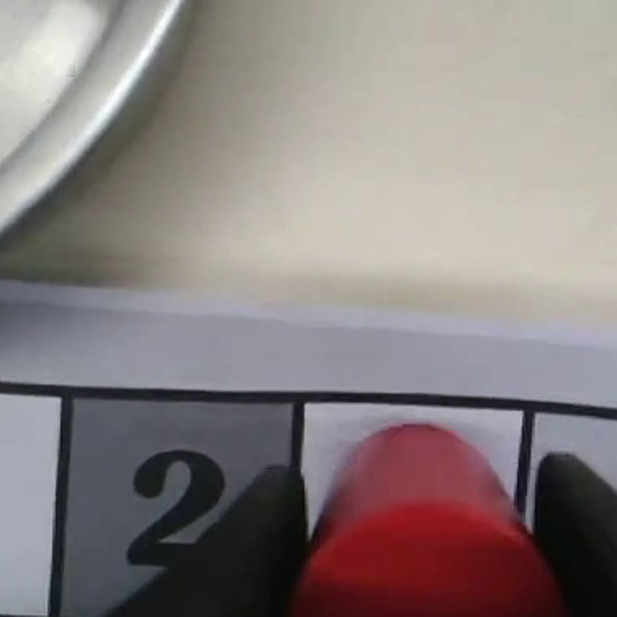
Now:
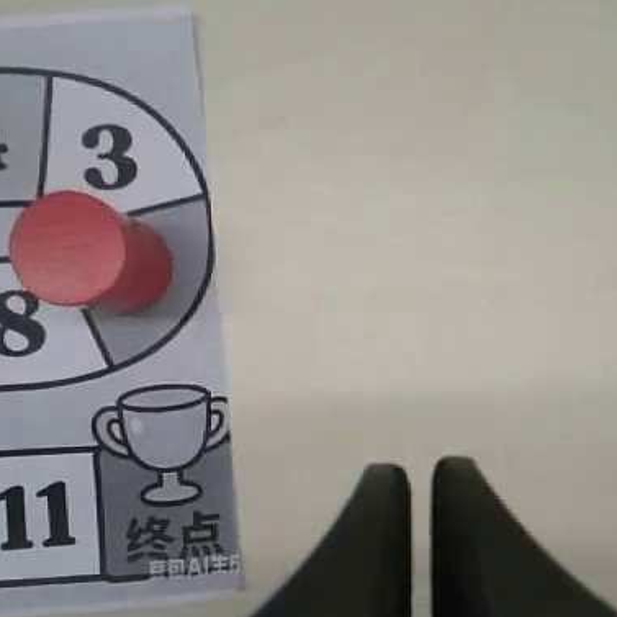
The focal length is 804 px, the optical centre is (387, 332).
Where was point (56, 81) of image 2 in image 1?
out of view
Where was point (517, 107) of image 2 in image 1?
out of view
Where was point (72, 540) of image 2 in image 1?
out of view
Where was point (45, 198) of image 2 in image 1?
out of view
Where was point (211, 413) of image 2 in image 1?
out of view
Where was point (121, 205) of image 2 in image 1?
out of view
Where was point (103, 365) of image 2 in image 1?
out of view
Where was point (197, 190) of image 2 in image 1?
out of view
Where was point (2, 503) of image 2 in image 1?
out of view
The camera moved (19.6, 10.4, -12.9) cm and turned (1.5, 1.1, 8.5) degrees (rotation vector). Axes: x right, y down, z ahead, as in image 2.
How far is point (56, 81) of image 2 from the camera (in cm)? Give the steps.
Match in image 1: out of view, so can't triangulate
Depth by eye ≈ 28.8 cm
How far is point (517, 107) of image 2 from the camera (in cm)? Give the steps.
Match in image 1: out of view, so can't triangulate
Depth by eye ≈ 29.6 cm
